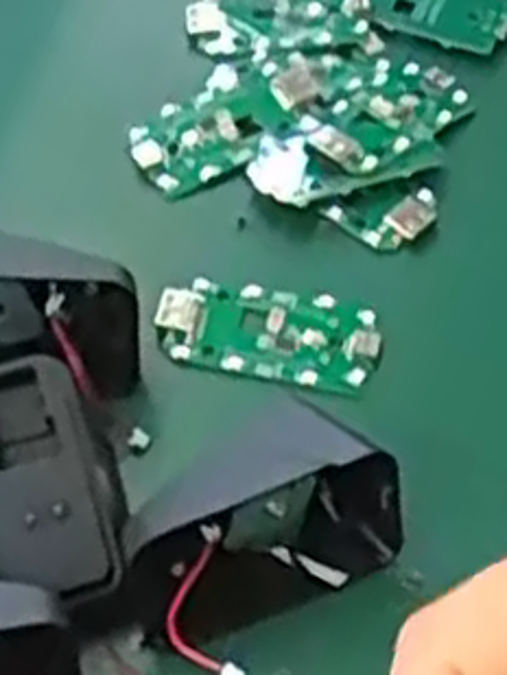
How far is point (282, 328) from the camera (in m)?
0.420
